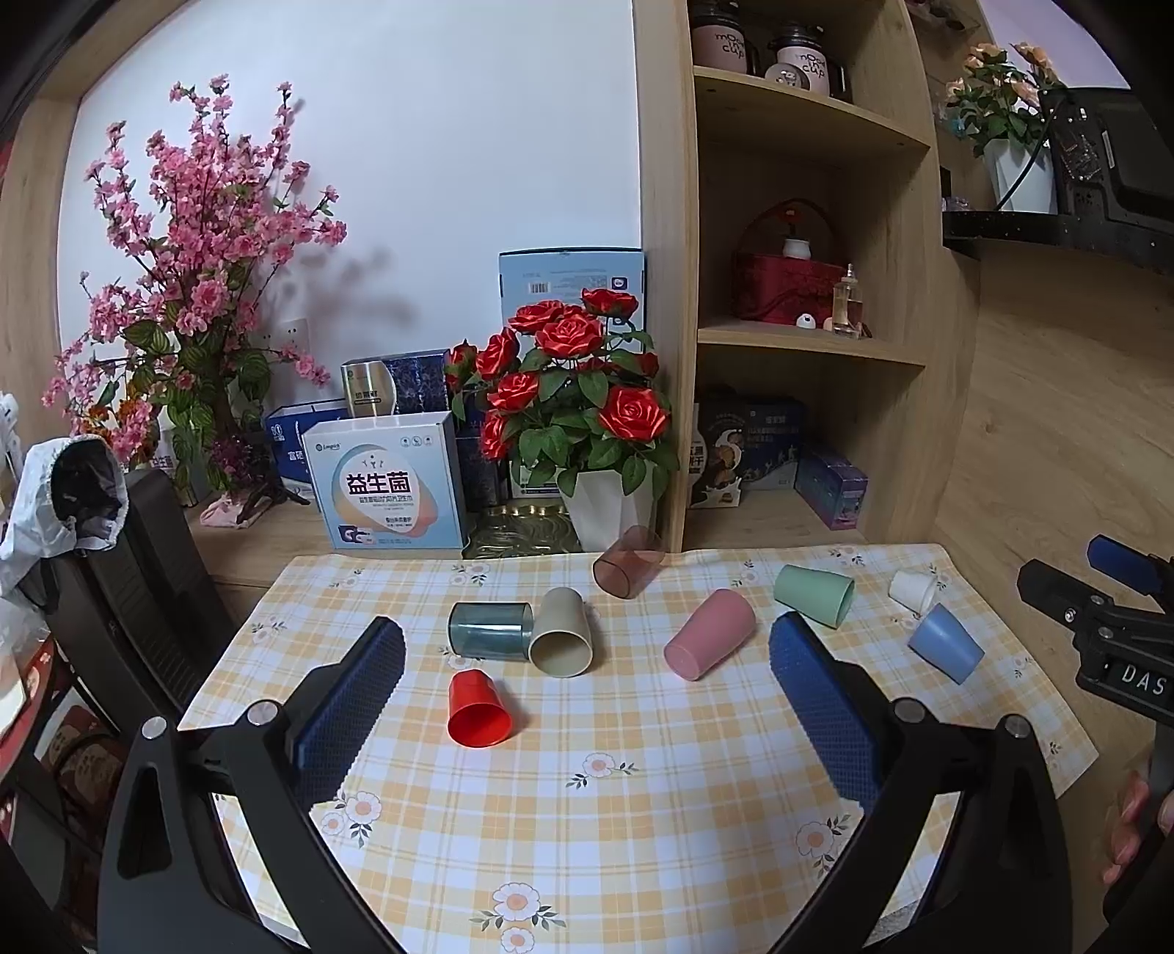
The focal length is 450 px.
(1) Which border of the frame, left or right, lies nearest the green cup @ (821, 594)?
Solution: right
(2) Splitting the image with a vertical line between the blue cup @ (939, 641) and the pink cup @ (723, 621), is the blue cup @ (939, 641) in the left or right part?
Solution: right
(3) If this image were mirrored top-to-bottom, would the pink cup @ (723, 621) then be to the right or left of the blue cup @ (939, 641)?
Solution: left
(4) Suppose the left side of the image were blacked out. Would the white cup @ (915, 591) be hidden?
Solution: no
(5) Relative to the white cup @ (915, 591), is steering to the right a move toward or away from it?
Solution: toward
